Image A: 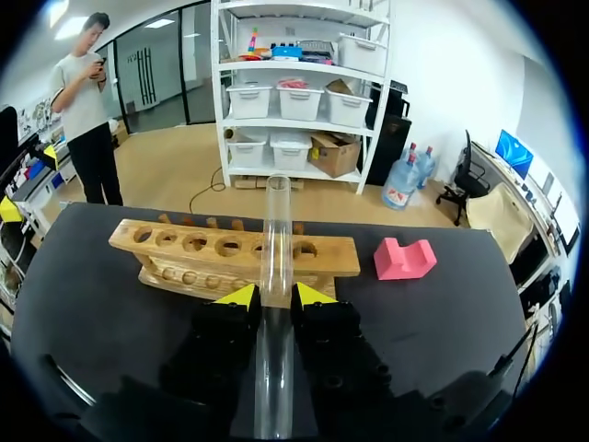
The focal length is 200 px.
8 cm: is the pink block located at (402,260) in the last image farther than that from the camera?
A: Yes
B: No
A
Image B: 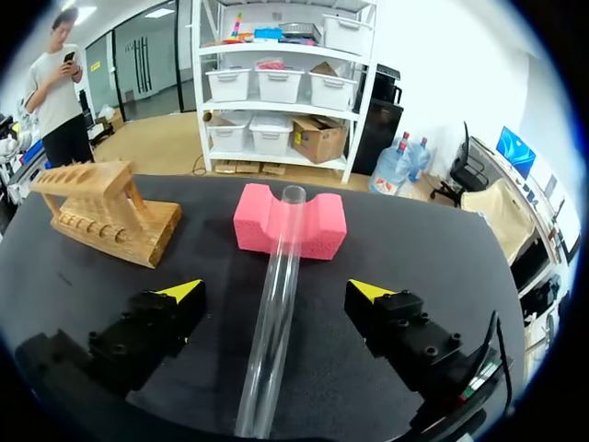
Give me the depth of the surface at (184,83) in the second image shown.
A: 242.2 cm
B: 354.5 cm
A
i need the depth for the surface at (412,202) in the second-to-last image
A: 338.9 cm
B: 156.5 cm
B
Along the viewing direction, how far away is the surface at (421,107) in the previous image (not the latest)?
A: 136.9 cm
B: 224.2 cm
A
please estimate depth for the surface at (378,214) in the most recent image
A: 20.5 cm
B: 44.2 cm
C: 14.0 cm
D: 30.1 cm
A
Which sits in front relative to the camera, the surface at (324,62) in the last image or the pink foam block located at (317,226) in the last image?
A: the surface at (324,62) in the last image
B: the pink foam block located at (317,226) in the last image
B
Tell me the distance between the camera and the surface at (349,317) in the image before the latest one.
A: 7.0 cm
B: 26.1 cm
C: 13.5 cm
A
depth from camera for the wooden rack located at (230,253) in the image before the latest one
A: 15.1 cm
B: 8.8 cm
A
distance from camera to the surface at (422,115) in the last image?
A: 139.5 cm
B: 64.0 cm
A
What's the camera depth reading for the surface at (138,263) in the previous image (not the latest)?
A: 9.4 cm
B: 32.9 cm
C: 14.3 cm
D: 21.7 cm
D
